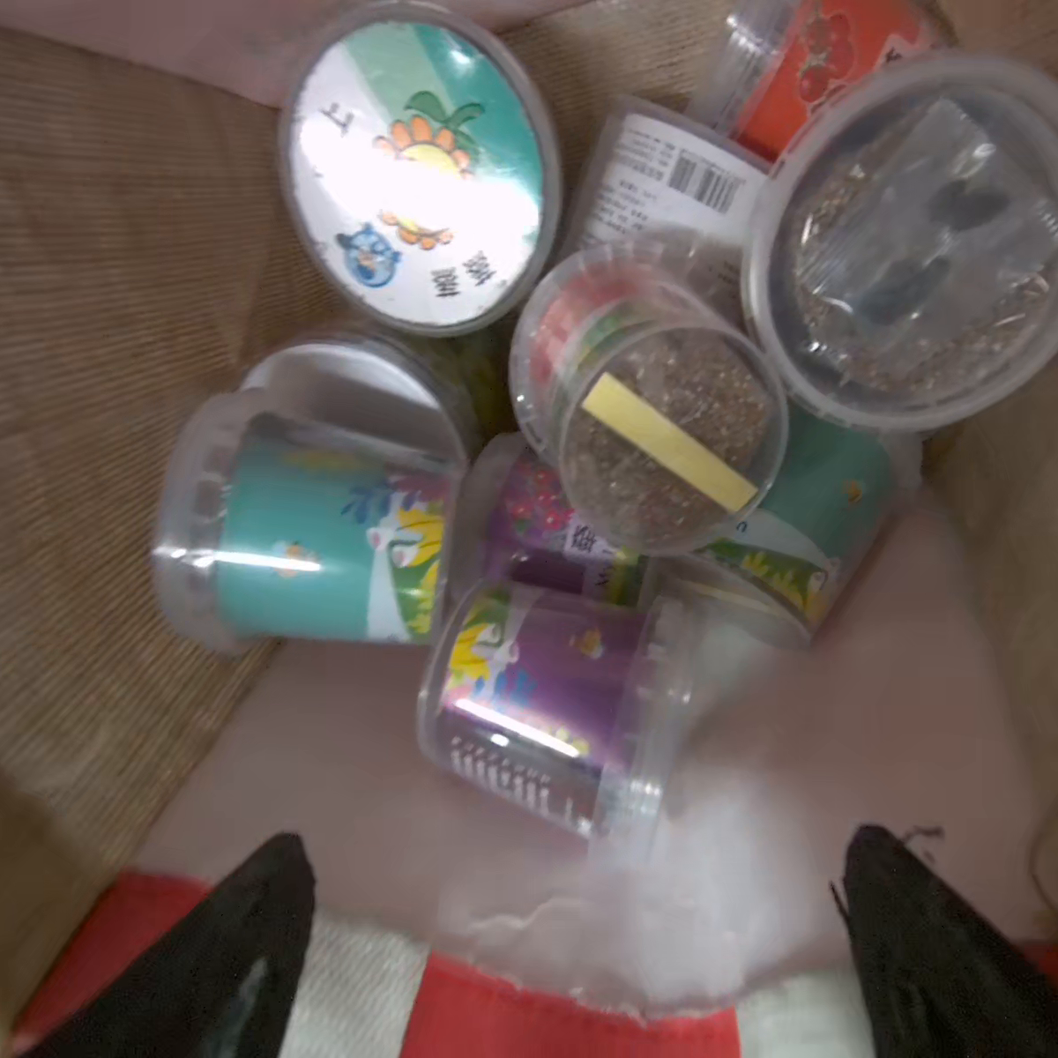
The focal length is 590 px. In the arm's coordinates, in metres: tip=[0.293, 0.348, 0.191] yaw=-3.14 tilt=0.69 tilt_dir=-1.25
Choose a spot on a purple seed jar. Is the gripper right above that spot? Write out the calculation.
Purple seed jar: at (539, 706)
Where the gripper would land: (637, 782)
Gap right in the image ~ -0.025 m
Gap up in the image ~ 0.018 m
Image right, in the arm's axes = (cos(yaw), sin(yaw)) = (cos(-3.14), sin(-3.14)) = (-1.000, -0.002)
Image up, in the arm's axes = (-sin(yaw), cos(yaw)) = (0.002, -1.000)
Move = gap right * image right + gap up * image up = -0.025 * (-1.000, -0.002) + 0.018 * (0.002, -1.000) = (0.025, -0.018) m
Target = tip + move = (0.293, 0.348) + (0.025, -0.018) = (0.318, 0.330) m
Length of the move = sqrt(0.025**2 + (-0.018)**2) = 0.031 m
Lined up (within 0.02 m)? 0.031 >= 0.02, so no
